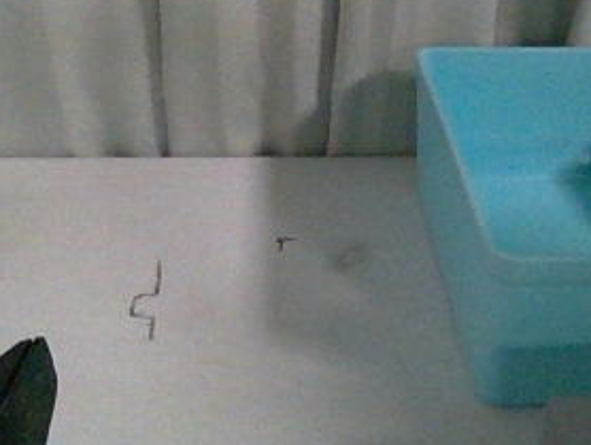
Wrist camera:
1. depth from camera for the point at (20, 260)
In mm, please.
That's 533 millimetres.
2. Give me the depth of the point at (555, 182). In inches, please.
Estimated at 24.1 inches.
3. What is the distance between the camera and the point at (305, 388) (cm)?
Somewhere near 45.1 centimetres.
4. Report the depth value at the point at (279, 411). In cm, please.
Around 43.8 centimetres.
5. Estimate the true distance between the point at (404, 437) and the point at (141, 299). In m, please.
0.178 metres
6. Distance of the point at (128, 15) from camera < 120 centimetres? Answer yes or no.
Yes
